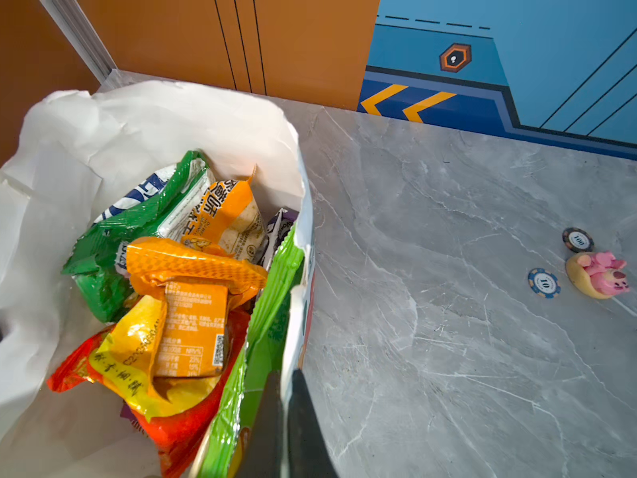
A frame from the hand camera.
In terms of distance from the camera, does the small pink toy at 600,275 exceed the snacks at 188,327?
yes
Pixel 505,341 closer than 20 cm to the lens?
no
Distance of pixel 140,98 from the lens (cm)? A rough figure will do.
13
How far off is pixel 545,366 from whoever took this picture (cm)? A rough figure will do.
39
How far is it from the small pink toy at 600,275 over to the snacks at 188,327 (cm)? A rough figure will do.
52
